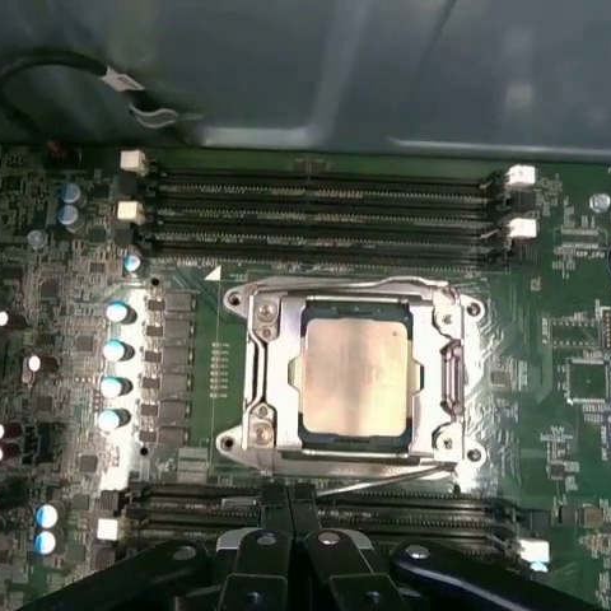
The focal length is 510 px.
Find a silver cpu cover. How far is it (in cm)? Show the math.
Location: (346, 376)
Opposite edges: (246, 370), (463, 381)
Apparent size = √((463 − 246)² + (381 − 370)²) = 217 px
Physical size ≈ 8.2 cm
Depth = focal length × physical size / apparent size = 510 × 8.2 / 217 = 19.3 cm
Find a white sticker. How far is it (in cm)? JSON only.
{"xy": [120, 82], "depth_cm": 16.7}
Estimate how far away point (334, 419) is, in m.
0.187
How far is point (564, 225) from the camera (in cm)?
20.3
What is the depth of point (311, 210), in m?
0.202
